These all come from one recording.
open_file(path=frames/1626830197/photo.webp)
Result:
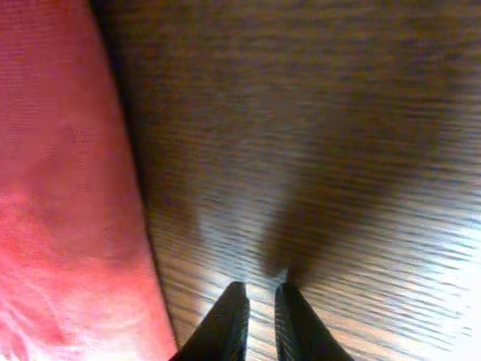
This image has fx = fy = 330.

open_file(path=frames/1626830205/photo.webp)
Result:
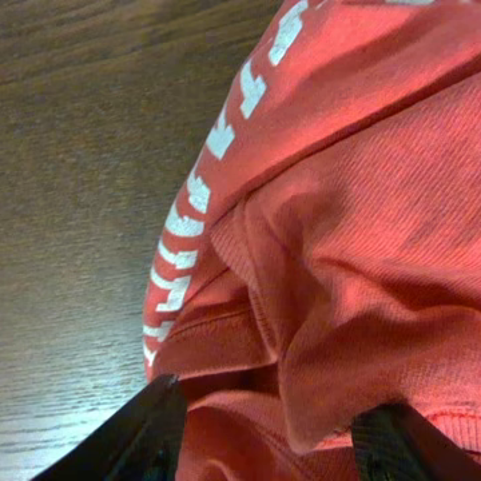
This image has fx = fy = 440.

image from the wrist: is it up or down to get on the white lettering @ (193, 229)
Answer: up
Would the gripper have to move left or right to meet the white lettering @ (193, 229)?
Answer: left
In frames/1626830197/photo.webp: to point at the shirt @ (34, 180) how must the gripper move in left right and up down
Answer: left by 64 millimetres, up by 32 millimetres
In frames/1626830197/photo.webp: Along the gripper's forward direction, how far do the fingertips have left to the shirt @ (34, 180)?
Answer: 11 millimetres
